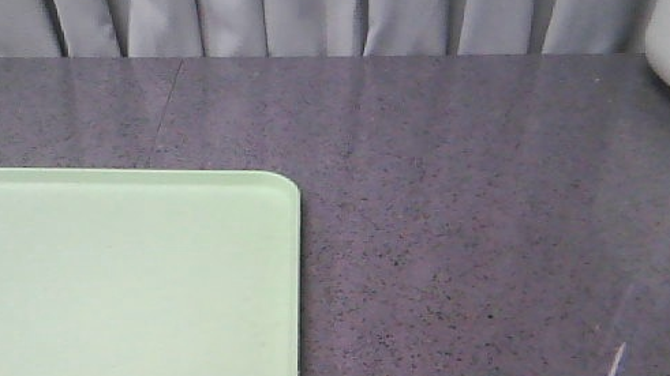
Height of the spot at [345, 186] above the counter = 0.0 centimeters
